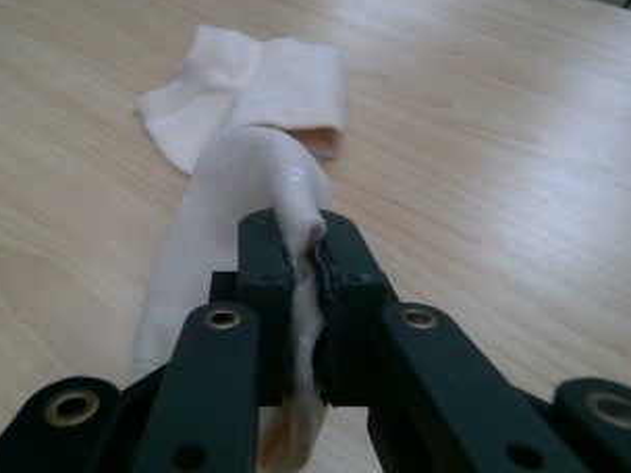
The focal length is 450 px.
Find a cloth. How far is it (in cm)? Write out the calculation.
Location: (250, 84)
Endpoints: (137, 107), (343, 83)
Span in pixels = sqrt((343 - 137)**2 + (107 - 83)**2) = 207 px
Real span ~ 10.6 cm
Depth = focal length * real span / span in pixels = 450 * 10.6 / 207 = 23.0 cm
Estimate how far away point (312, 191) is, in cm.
10.2
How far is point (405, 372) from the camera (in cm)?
6.3
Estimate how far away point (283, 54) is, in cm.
23.8
